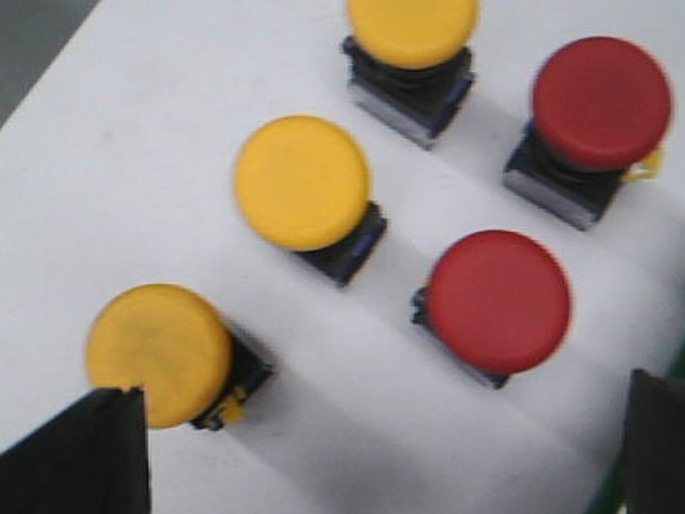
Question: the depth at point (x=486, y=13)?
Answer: ~0.303 m

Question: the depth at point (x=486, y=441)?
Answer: ~0.273 m

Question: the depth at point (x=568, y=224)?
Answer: ~0.285 m

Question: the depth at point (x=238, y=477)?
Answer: ~0.277 m

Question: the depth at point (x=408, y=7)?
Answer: ~0.225 m

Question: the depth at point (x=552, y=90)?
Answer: ~0.217 m

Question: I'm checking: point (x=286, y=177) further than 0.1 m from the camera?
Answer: Yes

